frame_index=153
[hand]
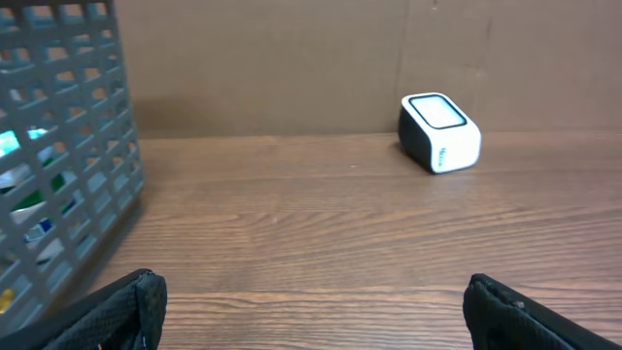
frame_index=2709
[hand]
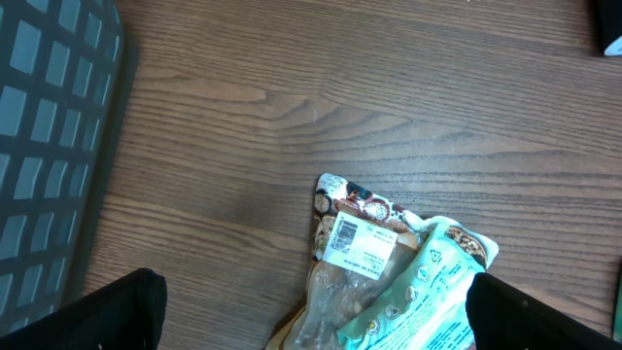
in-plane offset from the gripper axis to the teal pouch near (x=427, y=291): 3.2 in to the right, 4.0 in down
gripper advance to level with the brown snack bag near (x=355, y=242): 4.9 in
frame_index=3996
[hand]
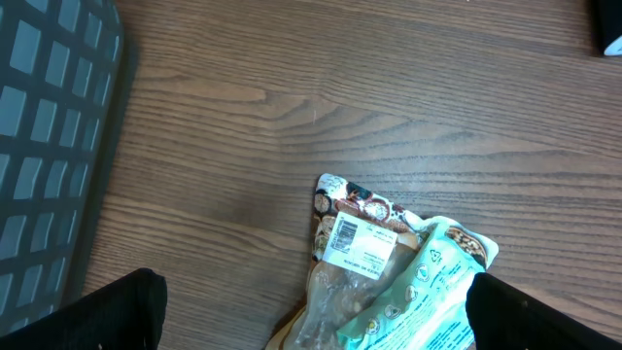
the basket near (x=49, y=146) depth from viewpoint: 7.8 in
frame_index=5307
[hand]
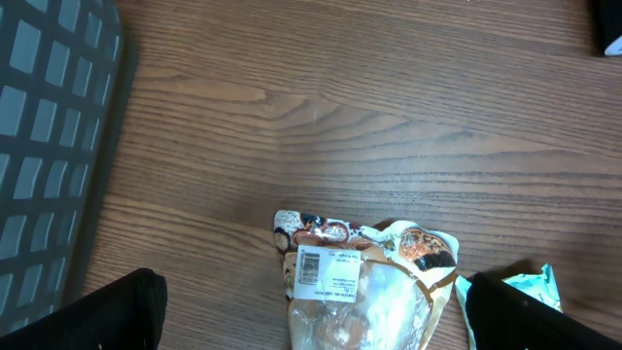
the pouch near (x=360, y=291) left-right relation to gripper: right
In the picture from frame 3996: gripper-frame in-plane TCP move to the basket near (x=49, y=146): 6.5 in to the left, 0.1 in up
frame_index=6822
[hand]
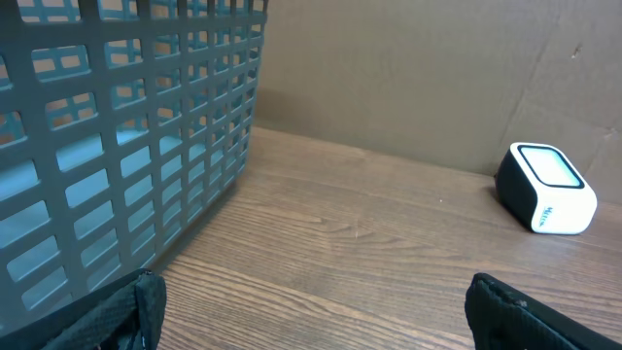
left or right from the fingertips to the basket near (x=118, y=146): left
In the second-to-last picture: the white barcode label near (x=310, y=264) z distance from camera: 9.5 in
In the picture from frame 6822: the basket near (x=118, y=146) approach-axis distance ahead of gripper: 4.2 in
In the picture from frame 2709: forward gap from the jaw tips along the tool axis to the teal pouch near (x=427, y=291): 3.8 in
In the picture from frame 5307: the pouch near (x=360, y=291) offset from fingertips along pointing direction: 4.4 in
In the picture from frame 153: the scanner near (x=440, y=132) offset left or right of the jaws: 7.4 in to the right
